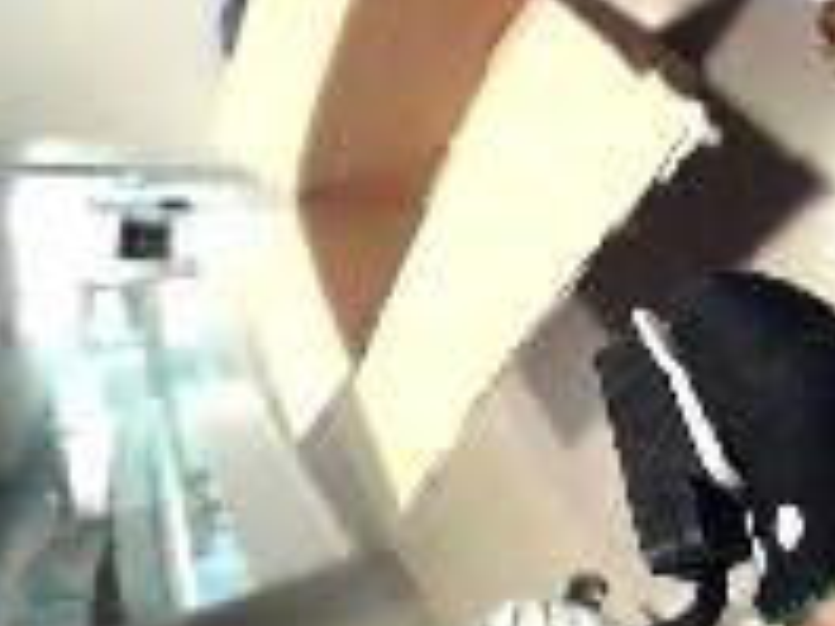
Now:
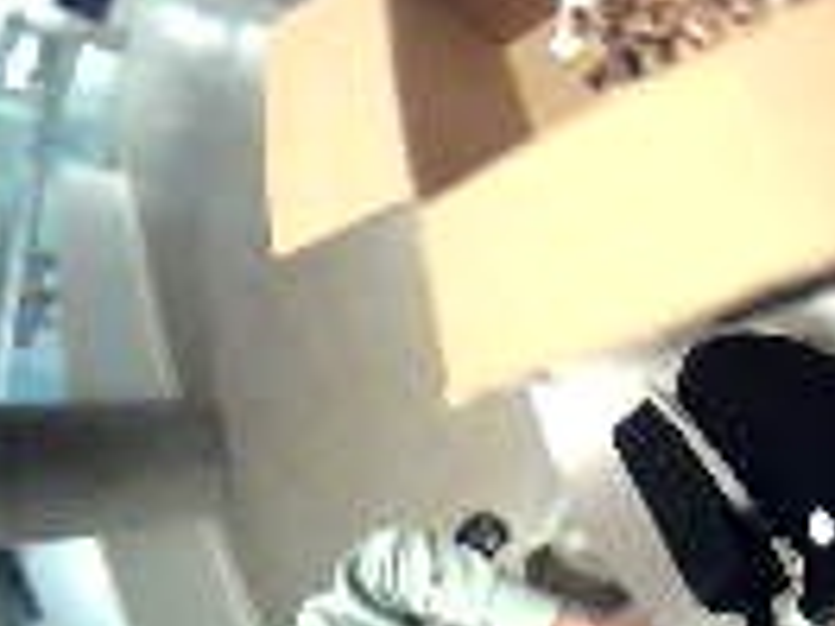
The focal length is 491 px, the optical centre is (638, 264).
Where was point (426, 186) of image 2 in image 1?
[356, 363]
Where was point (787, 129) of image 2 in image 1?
[479, 238]
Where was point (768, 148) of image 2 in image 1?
[473, 259]
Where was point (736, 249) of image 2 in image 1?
[477, 346]
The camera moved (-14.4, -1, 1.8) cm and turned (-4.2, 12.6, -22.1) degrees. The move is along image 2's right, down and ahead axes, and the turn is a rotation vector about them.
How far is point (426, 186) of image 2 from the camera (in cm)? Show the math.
In image 1: (356, 363)
Lens distortion: too large to triangulate
Estimated depth ~ 23.0 cm
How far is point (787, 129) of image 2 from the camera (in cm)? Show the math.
In image 1: (479, 238)
Lens distortion: small
Without the rotation = (479, 238) rotated by (4.2, -12.6, 22.1) degrees = (381, 111)
Disparity in x = 381 - 787 = -406 px
Pixels from centre = 381 - 638 = -257 px
Depth = (focal length * move right - pixels from centre * move ahead) / disparity = (491 * (-14.4) - (-257) * 1.8) / (-406) = (-7070.4 - (-462.6)) / (-406) = -6607.8 / (-406) = 16.3 cm
